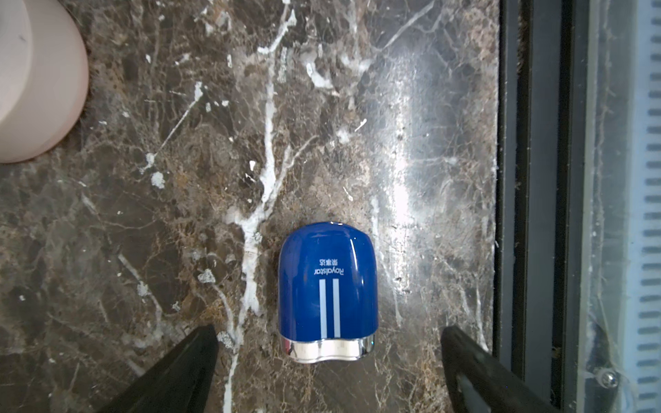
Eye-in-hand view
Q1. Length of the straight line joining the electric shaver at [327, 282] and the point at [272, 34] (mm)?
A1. 143 millimetres

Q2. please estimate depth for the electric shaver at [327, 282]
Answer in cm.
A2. 11.9 centimetres

